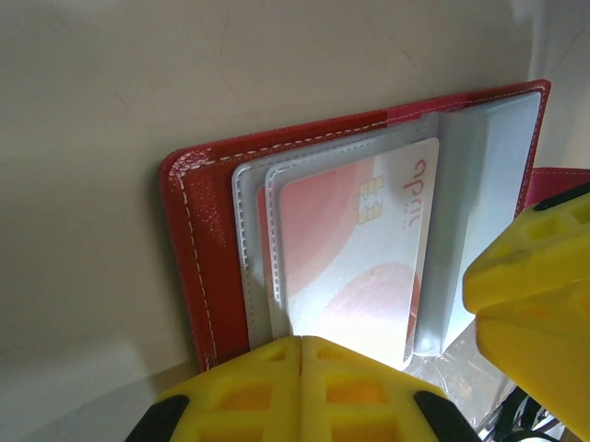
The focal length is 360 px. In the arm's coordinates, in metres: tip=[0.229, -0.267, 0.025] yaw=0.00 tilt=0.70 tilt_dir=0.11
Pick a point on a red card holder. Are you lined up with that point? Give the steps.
Red card holder: at (195, 174)
Spot straight below the gripper: (281, 338)
Offset right in the image ~ -0.021 m
Offset up in the image ~ 0.052 m
Image right, in the arm's axes = (cos(yaw), sin(yaw)) = (cos(0.00), sin(0.00)) = (1.000, 0.000)
Image up, in the arm's axes = (-sin(yaw), cos(yaw)) = (0.000, 1.000)
Move = offset right * image right + offset up * image up = -0.021 * (1.000, 0.000) + 0.052 * (0.000, 1.000) = (-0.021, 0.052) m
Goal = tip + move = (0.229, -0.267) + (-0.021, 0.052) = (0.208, -0.215) m
Distance to move = sqrt((-0.021)**2 + 0.052**2) = 0.056 m
Lined up (within 0.02 m)? 0.056 >= 0.02, so no
